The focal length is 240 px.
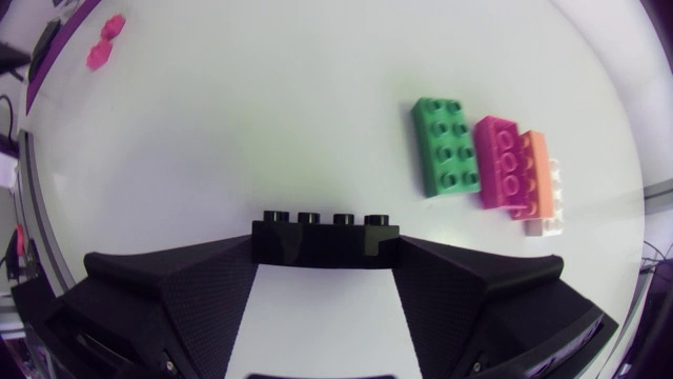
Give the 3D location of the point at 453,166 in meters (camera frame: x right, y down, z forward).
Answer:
(0.075, -0.006, 0.128)

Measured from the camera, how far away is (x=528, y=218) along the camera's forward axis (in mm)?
128

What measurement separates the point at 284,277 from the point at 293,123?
97mm

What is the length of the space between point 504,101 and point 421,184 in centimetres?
12.1

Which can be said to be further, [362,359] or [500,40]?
[500,40]

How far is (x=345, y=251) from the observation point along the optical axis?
110mm

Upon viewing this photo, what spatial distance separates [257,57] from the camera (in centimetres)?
16.6

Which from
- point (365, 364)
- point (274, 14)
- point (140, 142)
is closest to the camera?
point (365, 364)

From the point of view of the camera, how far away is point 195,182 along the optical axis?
0.145 meters

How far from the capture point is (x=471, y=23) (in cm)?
18.2

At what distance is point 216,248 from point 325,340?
95mm

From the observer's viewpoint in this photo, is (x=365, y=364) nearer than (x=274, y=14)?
Yes

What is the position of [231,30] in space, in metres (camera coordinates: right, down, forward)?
(-0.086, -0.133, 0.174)

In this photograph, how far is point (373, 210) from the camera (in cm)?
14.3

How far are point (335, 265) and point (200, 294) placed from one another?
0.066 m

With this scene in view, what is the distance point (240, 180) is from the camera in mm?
146

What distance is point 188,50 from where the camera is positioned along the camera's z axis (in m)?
0.170

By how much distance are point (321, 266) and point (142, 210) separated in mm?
141

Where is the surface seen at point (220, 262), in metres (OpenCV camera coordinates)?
(-0.039, 0.031, 0.077)

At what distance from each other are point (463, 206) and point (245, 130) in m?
0.156

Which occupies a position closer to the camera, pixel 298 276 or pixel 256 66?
pixel 298 276

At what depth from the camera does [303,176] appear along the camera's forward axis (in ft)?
0.481

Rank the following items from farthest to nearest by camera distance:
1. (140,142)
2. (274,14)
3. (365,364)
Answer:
1. (274,14)
2. (140,142)
3. (365,364)
